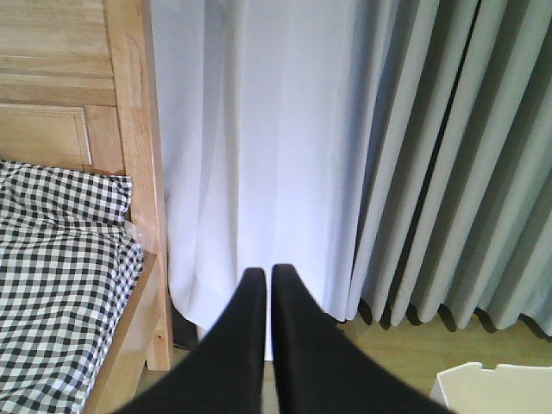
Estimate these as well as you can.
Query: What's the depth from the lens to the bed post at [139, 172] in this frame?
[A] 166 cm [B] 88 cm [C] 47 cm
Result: [B]
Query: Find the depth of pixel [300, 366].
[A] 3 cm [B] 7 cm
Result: [B]
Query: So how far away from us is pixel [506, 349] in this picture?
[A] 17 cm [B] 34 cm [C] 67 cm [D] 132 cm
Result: [D]
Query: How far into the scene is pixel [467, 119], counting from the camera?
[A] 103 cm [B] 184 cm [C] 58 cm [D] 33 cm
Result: [A]
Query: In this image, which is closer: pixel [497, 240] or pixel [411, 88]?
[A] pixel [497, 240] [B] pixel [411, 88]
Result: [B]
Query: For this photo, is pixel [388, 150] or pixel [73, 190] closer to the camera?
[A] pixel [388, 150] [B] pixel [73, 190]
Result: [B]
